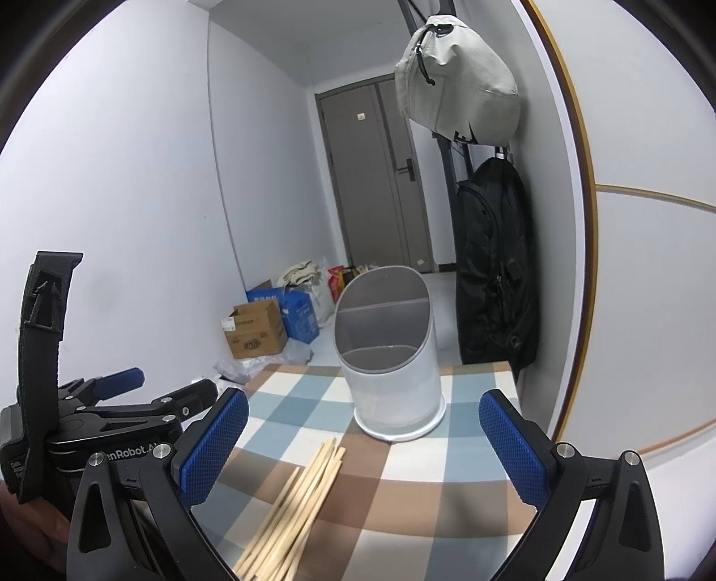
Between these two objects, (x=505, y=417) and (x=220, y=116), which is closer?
(x=505, y=417)

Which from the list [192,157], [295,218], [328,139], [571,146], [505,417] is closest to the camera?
[505,417]

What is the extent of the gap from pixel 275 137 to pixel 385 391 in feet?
6.993

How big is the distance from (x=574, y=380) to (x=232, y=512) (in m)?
0.501

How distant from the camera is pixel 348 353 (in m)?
0.287

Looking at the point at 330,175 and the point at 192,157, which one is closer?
the point at 192,157

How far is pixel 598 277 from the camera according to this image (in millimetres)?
272

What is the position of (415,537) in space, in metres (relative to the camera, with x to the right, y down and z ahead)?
(0.042, 0.192, 0.173)

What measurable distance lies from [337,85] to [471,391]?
9.642ft

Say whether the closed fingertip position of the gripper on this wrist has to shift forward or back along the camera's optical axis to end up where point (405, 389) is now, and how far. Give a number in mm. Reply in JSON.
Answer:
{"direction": "forward", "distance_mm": 137}

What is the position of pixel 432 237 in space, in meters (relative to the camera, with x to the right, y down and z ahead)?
(0.612, -0.682, 2.469)

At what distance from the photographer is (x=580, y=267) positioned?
279mm

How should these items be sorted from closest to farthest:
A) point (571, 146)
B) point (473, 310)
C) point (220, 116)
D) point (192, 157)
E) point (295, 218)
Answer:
point (571, 146) < point (473, 310) < point (192, 157) < point (220, 116) < point (295, 218)

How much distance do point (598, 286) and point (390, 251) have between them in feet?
7.981

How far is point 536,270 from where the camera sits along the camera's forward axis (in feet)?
1.525

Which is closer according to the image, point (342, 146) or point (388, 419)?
point (388, 419)

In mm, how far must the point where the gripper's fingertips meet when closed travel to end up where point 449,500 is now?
173

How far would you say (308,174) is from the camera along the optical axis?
220.0 centimetres

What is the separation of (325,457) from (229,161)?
163.6 cm

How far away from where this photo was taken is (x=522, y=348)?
18.58 inches

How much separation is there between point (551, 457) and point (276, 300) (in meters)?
1.362

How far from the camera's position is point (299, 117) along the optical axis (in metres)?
2.028

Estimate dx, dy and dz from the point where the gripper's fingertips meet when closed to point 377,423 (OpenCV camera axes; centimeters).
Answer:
(1.1, 8.9, 16.1)

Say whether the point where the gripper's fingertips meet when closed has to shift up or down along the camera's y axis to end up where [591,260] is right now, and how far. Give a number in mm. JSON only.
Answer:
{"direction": "up", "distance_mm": 103}

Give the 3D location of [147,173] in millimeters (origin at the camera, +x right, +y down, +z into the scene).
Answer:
(-948, -596, 800)

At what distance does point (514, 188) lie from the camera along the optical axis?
41.3cm

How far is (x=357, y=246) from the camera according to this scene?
2720 mm
